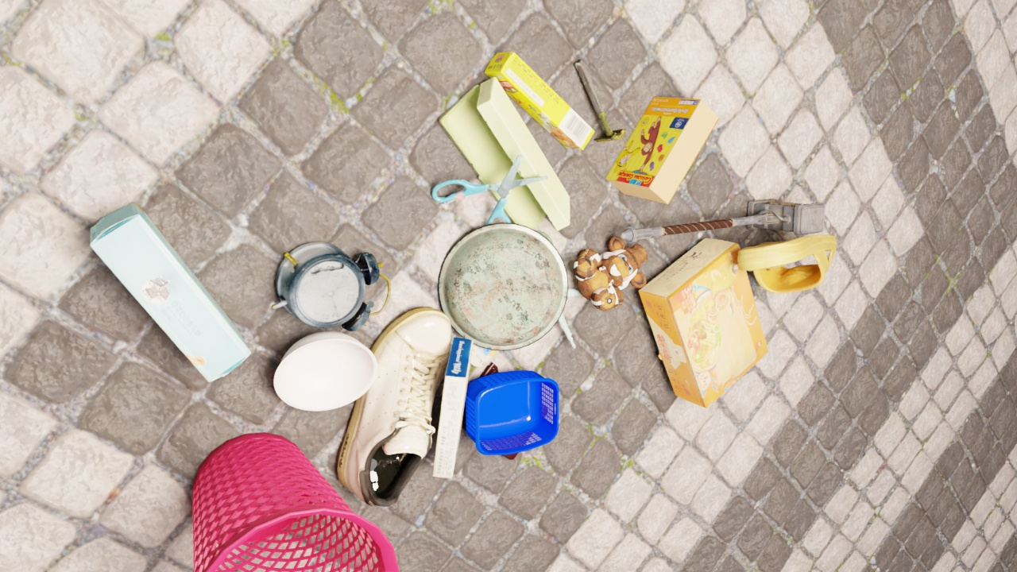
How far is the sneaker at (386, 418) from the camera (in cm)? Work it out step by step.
Edge pixels: (429, 306), (366, 503)
True span across the line of sight ≈ 23.7 cm
Span in pixels = √((429 - 366)² + (503 - 306)²) = 207 px
Focal length ≈ 730 px
Depth = focal length · true span / span in pixels = 730 · 23.7 / 207 = 83.6 cm
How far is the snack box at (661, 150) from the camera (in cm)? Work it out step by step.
Edge pixels: (691, 98), (633, 196)
True span across the line of sight ≈ 14.5 cm
Span in pixels = √((691 - 633)² + (196 - 98)²) = 114 px
Depth = focal length · true span / span in pixels = 730 · 14.5 / 114 = 92.9 cm
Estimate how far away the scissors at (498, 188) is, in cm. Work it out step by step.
Edge pixels: (431, 196), (546, 177)
True span across the line of sight ≈ 13.5 cm
Span in pixels = √((546 - 431)² + (196 - 177)²) = 117 px
Depth = focal length · true span / span in pixels = 730 · 13.5 / 117 = 84.2 cm
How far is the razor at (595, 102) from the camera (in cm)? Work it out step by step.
Edge pixels: (573, 62), (620, 138)
True span across the line of sight ≈ 11.0 cm
Span in pixels = √((620 - 573)² + (138 - 62)²) = 89 px
Depth = focal length · true span / span in pixels = 730 · 11.0 / 89 = 90.2 cm
